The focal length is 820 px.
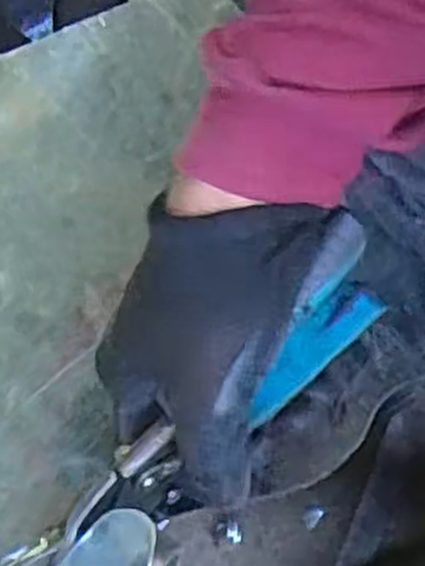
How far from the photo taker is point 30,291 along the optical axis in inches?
16.50

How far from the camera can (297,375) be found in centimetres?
38.7

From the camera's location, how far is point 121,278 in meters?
0.442

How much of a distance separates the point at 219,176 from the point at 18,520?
0.191m

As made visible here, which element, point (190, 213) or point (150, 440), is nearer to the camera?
point (190, 213)

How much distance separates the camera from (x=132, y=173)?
1.554 feet

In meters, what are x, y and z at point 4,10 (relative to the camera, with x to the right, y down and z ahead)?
(-0.186, -0.245, 0.708)

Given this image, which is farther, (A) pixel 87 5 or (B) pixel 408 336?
(A) pixel 87 5

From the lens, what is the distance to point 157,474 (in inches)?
13.55

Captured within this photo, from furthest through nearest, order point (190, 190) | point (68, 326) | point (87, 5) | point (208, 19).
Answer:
point (87, 5), point (208, 19), point (68, 326), point (190, 190)

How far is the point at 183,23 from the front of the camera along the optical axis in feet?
1.737

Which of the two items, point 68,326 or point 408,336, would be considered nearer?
point 68,326

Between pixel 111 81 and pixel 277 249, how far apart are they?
0.238 meters

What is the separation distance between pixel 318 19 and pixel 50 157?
0.220 metres

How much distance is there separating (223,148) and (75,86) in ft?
0.736

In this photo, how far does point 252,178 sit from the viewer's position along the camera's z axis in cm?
29.2

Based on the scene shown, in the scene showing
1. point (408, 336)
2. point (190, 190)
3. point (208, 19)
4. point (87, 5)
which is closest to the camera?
point (190, 190)

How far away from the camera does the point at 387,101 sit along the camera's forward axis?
29.2 cm

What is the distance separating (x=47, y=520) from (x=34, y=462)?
0.028 meters

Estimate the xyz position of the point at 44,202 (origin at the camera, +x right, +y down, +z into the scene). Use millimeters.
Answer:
(-93, -44, 441)

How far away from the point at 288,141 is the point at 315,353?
132mm

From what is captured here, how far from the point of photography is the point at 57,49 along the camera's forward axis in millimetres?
488

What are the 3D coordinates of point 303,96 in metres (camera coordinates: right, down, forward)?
(0.031, -0.063, 0.278)
